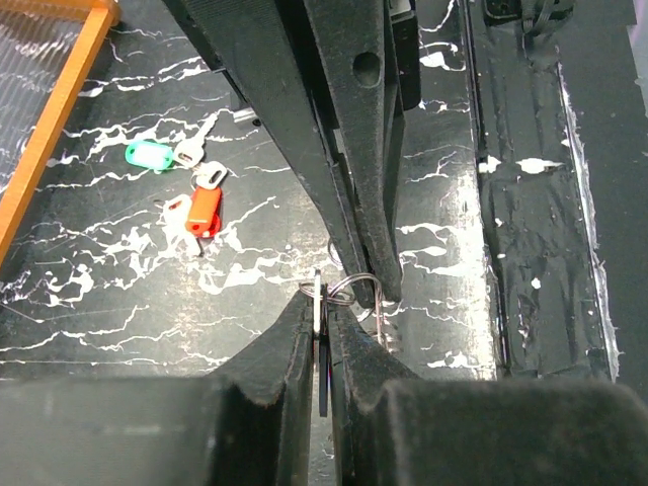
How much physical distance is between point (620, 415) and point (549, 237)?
31.4 cm

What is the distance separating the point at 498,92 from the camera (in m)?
0.349

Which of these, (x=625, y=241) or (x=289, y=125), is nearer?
(x=289, y=125)

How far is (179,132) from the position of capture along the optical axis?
0.381 metres

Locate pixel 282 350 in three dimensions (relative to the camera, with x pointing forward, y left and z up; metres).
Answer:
(0.091, 0.008, -0.022)

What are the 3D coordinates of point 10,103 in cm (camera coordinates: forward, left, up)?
(41.2, 29.6, 13.1)

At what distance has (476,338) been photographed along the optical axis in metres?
0.300

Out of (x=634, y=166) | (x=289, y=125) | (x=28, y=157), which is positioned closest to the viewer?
(x=289, y=125)

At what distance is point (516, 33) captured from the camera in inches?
14.17

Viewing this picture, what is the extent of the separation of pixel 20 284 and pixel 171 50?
0.245m

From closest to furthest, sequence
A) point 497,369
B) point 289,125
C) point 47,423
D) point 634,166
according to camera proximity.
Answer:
point 47,423, point 289,125, point 497,369, point 634,166

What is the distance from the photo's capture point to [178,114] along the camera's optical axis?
0.387m

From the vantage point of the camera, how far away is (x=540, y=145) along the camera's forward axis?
332 mm

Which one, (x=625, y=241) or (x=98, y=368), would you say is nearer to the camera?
(x=625, y=241)

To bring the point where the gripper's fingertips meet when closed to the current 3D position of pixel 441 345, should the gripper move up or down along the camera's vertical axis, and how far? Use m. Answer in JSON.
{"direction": "down", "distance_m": 0.052}

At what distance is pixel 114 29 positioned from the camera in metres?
0.425

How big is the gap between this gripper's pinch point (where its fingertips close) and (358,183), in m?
0.042

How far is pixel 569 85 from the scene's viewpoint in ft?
1.110

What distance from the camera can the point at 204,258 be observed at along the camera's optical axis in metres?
0.345

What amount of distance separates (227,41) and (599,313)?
29.3 cm

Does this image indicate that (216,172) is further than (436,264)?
Yes

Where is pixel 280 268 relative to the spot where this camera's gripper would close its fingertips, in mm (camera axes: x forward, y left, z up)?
(185, 31, -1)

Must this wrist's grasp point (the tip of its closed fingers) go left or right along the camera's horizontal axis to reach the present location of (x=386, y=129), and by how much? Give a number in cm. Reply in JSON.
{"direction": "right", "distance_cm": 2.3}

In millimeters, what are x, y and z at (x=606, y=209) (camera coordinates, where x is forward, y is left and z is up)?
(309, -202, 24)

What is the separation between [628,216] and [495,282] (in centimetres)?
10.5

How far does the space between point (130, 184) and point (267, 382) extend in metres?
0.347

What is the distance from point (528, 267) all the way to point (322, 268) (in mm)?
148
